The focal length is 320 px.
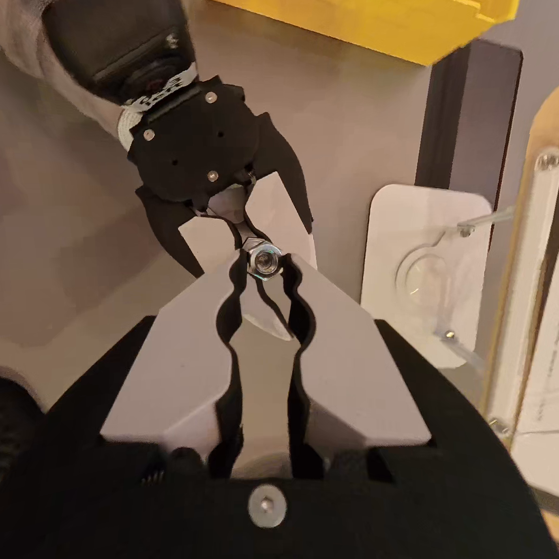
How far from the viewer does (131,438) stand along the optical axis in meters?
0.061

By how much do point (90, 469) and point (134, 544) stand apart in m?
0.018

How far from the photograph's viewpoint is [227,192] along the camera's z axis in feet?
0.660

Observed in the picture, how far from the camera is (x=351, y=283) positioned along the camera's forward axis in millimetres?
396

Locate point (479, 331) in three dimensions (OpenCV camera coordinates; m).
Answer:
(0.267, 0.070, 0.439)

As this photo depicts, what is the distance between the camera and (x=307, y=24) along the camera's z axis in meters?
0.348

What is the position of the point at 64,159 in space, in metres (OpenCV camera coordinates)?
(-0.220, -0.122, 0.317)

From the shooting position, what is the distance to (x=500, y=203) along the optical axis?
42.9 centimetres

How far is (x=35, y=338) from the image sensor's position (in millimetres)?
325

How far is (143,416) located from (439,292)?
41.4cm

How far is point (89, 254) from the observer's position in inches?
12.98

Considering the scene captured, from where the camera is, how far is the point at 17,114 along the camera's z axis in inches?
12.01

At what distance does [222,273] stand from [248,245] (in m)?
0.071

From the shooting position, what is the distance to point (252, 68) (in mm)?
350

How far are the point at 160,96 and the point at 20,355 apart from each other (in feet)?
1.047

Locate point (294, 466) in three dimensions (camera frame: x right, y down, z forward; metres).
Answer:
(0.017, 0.235, 0.393)
